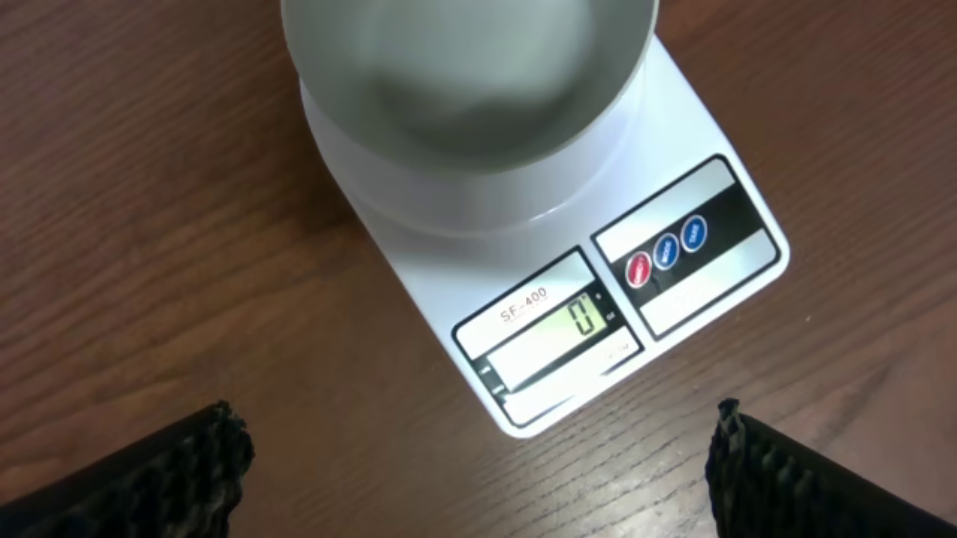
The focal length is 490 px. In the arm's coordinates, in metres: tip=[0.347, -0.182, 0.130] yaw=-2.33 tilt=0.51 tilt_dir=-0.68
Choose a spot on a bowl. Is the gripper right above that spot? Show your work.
Bowl: at (471, 90)
Where the gripper would land: (490, 362)
Offset right in the picture ~ -0.008 m
Offset up in the picture ~ 0.111 m
Picture right, in the arm's axes = (cos(yaw), sin(yaw)) = (cos(-2.33), sin(-2.33)) = (-0.688, -0.725)
Picture up, in the arm's axes = (-sin(yaw), cos(yaw)) = (0.725, -0.688)
Move = offset right * picture right + offset up * picture up = -0.008 * (-0.688, -0.725) + 0.111 * (0.725, -0.688) = (0.086, -0.071) m
Goal = tip + move = (0.347, -0.182) + (0.086, -0.071) = (0.433, -0.253) m
Distance to move = sqrt(0.086**2 + (-0.071)**2) = 0.112 m
Lined up (within 0.02 m)? 0.112 >= 0.02, so no
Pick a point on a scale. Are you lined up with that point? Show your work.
Scale: at (681, 189)
Where the gripper would land: (490, 362)
Offset right in the picture ~ 0.081 m
Offset up in the picture ~ 0.076 m
Picture right, in the arm's axes = (cos(yaw), sin(yaw)) = (cos(-2.33), sin(-2.33)) = (-0.688, -0.725)
Picture up, in the arm's axes = (-sin(yaw), cos(yaw)) = (0.725, -0.688)
Move = offset right * picture right + offset up * picture up = 0.081 * (-0.688, -0.725) + 0.076 * (0.725, -0.688) = (-0.001, -0.111) m
Goal = tip + move = (0.347, -0.182) + (-0.001, -0.111) = (0.346, -0.293) m
Distance to move = sqrt((-0.001)**2 + (-0.111)**2) = 0.111 m
Lined up (within 0.02 m)? 0.111 >= 0.02, so no
